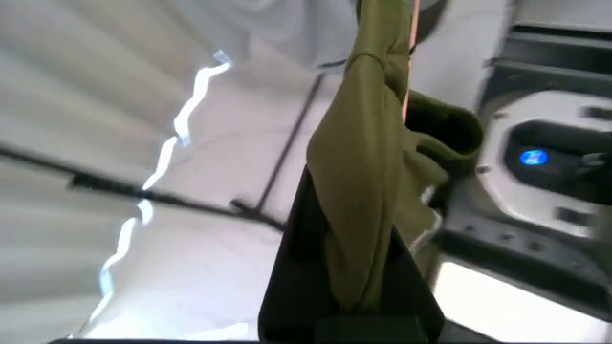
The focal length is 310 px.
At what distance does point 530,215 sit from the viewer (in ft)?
0.985

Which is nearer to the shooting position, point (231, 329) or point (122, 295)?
point (231, 329)

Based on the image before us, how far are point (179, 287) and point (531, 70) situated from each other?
4.462ft

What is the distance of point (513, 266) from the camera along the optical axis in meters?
0.298

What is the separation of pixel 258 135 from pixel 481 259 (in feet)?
3.720

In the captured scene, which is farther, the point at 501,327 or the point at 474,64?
the point at 474,64

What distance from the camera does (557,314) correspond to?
10.41 inches

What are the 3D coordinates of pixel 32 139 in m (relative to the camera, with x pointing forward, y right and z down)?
(1.020, -0.904, -0.118)

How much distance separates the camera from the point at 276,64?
4.554 feet

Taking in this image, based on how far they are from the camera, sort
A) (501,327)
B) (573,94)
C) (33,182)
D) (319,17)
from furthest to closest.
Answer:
1. (33,182)
2. (319,17)
3. (573,94)
4. (501,327)

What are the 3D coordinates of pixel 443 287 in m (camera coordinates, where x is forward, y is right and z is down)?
(0.296, 0.132, 0.108)

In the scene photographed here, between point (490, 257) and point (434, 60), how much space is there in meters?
1.016

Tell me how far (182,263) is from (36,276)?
53.0cm

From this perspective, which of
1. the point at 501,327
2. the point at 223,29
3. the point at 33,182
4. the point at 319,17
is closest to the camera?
the point at 501,327

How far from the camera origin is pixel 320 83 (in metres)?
1.289

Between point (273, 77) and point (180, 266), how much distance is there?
2.998 feet

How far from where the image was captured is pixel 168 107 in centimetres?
143.3

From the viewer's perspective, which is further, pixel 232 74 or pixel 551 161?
pixel 232 74

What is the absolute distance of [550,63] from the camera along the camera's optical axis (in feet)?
1.090

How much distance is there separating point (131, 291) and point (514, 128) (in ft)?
5.091

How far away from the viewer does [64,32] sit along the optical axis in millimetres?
1001

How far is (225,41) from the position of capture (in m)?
0.949

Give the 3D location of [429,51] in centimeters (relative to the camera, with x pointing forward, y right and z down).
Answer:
(115.6, 46.7, -46.1)
